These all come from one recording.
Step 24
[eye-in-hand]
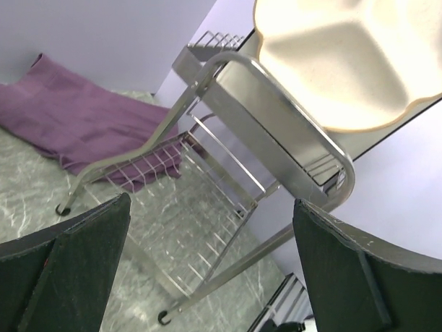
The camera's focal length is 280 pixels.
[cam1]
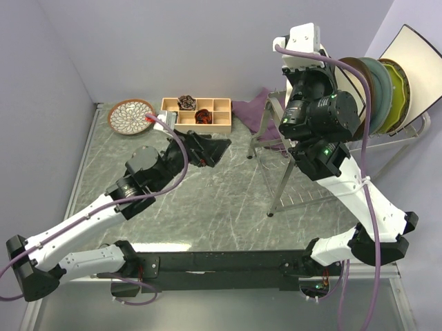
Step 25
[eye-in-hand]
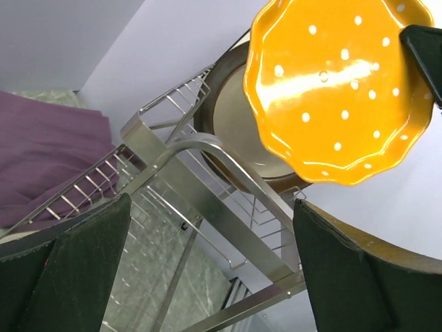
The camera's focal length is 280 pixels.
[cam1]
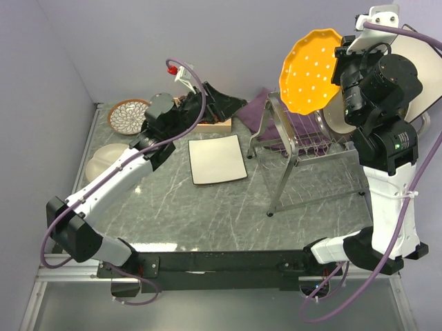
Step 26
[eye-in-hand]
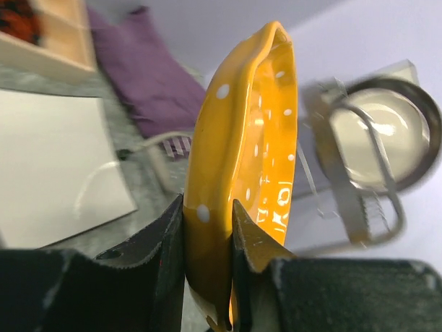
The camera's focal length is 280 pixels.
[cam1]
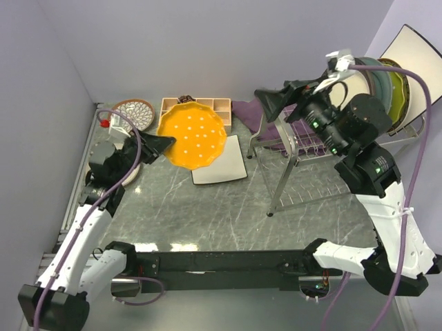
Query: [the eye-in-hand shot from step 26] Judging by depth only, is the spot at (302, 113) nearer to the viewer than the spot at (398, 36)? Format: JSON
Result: {"result": true}
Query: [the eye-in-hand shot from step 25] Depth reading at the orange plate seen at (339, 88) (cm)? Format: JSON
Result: {"result_cm": 26}
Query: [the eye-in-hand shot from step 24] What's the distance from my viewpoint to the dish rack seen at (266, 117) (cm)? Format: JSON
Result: {"result_cm": 33}
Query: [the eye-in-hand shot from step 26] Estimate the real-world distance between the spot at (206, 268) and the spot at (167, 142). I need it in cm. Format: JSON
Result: {"result_cm": 55}
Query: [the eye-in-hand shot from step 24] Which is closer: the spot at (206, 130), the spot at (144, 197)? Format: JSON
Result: {"result": "spot at (144, 197)"}
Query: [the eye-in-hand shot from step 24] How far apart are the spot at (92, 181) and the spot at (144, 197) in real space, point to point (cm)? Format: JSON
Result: {"result_cm": 14}
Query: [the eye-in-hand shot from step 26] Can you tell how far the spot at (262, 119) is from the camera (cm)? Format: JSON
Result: {"result_cm": 22}
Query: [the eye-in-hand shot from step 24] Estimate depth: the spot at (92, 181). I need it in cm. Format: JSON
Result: {"result_cm": 52}
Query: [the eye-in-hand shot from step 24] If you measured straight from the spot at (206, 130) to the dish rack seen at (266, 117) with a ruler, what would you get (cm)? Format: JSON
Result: {"result_cm": 52}
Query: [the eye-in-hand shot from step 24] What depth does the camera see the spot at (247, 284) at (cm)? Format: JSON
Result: {"result_cm": 66}
